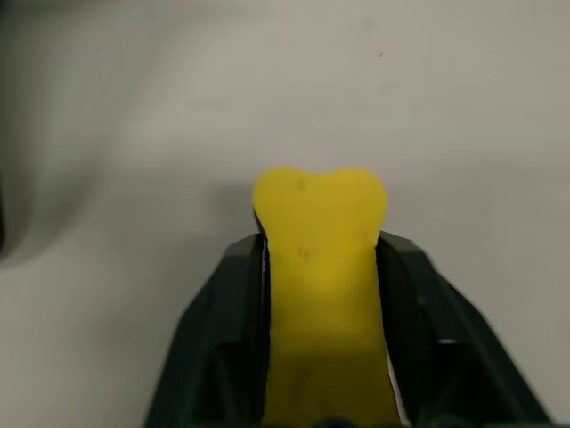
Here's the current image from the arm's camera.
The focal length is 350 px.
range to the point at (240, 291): 6.8 centimeters
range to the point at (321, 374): 7.2 centimeters
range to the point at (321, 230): 9.1 centimeters
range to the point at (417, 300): 6.6 centimeters
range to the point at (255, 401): 6.8 centimeters
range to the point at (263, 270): 8.5 centimeters
